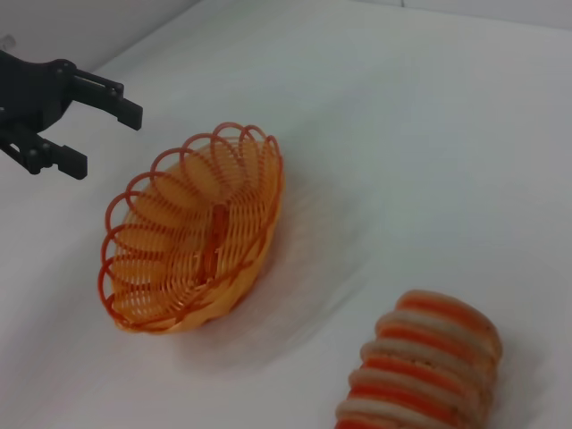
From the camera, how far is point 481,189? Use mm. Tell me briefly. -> 333 millimeters.
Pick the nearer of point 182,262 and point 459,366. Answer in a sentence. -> Point 459,366 is closest.
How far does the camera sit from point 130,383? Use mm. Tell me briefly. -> Around 327 millimeters.
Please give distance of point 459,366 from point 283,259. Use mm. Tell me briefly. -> Looks like 150 millimeters.
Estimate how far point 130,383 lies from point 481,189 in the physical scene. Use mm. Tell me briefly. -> 243 millimeters
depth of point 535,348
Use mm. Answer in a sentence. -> Its depth is about 250 millimeters.
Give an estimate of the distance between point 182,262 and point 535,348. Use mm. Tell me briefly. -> Estimated: 215 millimeters.
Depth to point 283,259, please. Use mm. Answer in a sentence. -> I'd say 354 millimeters.
